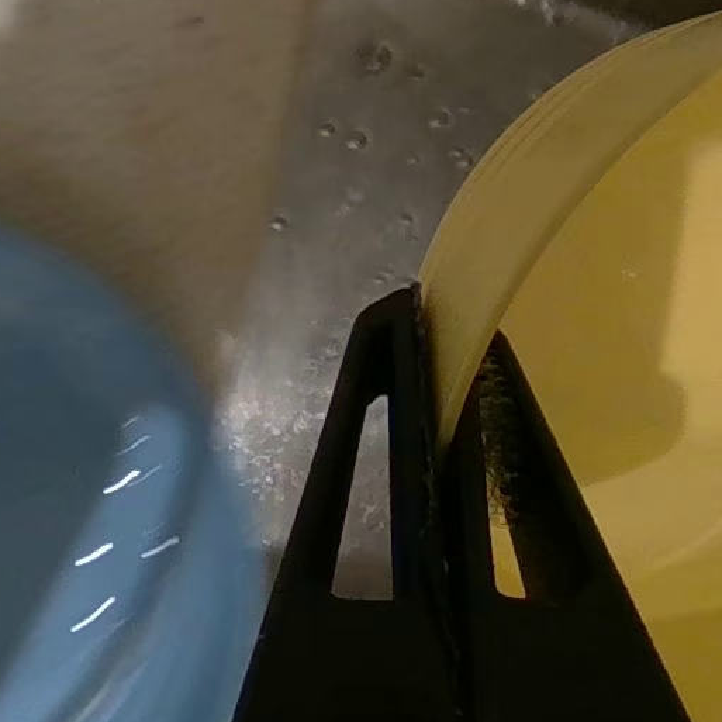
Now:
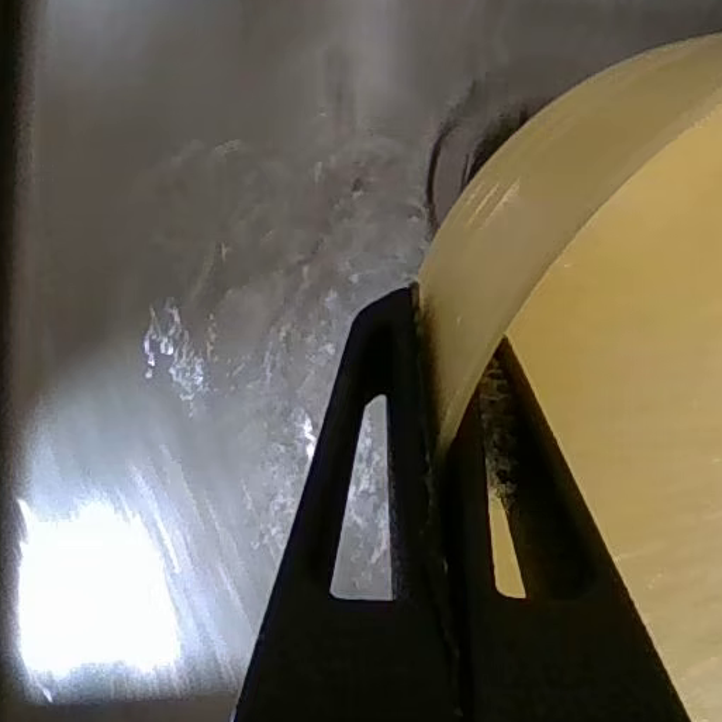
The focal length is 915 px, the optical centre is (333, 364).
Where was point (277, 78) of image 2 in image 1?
[438, 91]
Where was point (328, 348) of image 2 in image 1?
hidden
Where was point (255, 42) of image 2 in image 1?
[427, 60]
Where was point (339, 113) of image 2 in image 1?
[479, 129]
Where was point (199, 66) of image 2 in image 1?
[380, 70]
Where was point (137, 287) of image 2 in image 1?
[298, 238]
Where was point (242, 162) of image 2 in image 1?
[398, 154]
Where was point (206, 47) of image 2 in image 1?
[389, 55]
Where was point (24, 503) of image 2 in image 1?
hidden
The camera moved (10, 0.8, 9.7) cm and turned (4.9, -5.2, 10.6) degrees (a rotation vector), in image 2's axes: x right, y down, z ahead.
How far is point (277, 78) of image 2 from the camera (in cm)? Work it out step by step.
Match in image 1: (438, 91)
Lens distortion: small
Corrected for the turn = (438, 91) rotated by (-4.9, 5.2, -10.6) degrees = (475, 149)
Shift in x = 475 − 277 = 198 px
Pixels from centre = 475 − 333 = 142 px
Depth = (focal length × move right − pixels from centre × move ahead) / shift = (915 × 10 − 142 × 9.7) / 198 = (9150 − 1377.4) / 198 = 7772.6 / 198 = 39.3 cm
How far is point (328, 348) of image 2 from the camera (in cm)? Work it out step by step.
Match in image 1: hidden, so can't triangulate
Depth by eye ≈ 40.4 cm
